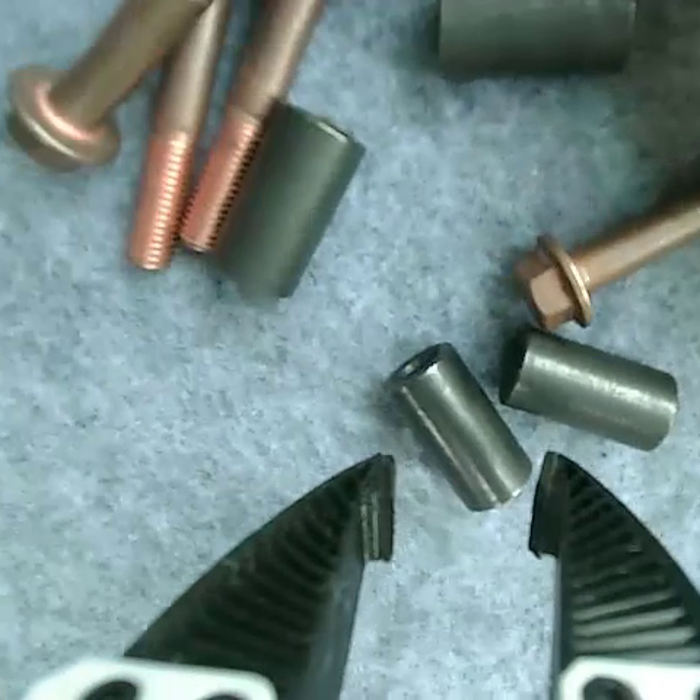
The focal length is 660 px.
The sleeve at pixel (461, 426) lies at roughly 13.8 centimetres from the camera.
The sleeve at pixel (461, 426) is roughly 1.8 centimetres across.
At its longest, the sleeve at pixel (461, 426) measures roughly 3.8 centimetres.
